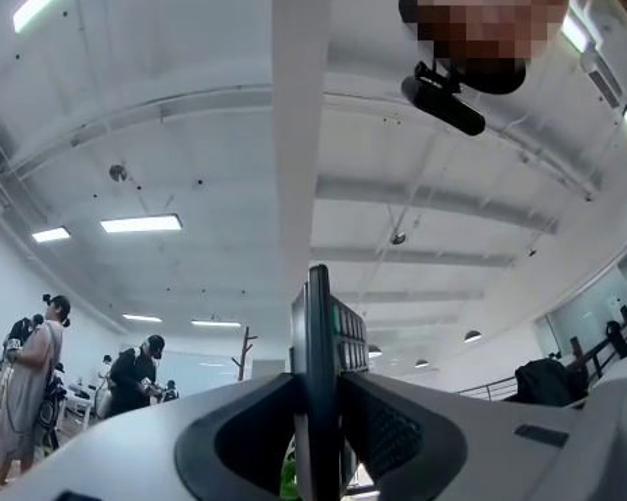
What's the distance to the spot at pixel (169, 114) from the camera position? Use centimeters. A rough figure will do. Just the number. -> 181
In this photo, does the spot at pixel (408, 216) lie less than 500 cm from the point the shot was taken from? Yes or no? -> Yes
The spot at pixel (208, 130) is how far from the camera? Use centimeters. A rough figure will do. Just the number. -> 221
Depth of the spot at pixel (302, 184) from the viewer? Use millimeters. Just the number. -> 1096
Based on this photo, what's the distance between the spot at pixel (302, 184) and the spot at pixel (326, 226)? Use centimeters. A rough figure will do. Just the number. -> 254
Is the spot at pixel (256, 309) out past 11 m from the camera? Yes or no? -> No
